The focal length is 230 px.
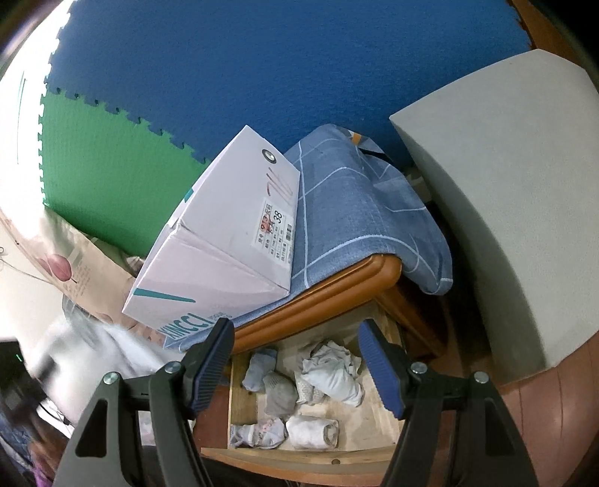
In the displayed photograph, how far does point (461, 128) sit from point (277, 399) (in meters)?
0.518

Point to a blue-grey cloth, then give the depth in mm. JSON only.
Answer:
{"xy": [358, 213], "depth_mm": 198}

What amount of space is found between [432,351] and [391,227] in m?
0.383

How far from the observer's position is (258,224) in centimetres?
21.2

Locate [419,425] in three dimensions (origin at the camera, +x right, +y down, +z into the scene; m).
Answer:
(0.036, 0.048, 0.046)

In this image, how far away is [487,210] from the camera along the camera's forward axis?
0.436ft

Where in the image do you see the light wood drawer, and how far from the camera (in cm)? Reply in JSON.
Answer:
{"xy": [385, 419], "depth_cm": 25.9}

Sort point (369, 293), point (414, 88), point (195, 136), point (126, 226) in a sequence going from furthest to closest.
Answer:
point (126, 226)
point (195, 136)
point (414, 88)
point (369, 293)

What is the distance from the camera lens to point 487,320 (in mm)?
279

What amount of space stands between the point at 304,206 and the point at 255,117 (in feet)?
1.053

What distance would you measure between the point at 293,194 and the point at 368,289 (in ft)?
0.568

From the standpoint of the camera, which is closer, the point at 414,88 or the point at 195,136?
the point at 414,88

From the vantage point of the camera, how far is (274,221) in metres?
0.234

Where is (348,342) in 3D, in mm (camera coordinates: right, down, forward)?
(95, 148, 382)

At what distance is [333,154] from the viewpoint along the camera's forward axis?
0.298m

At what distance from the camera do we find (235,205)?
7.88 inches

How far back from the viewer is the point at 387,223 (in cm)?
18.8

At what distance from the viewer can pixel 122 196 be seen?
597 mm

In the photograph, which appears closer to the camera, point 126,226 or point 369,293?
point 369,293

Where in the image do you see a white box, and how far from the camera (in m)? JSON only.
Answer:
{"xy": [224, 244], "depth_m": 0.173}

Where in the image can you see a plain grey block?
[498,209]
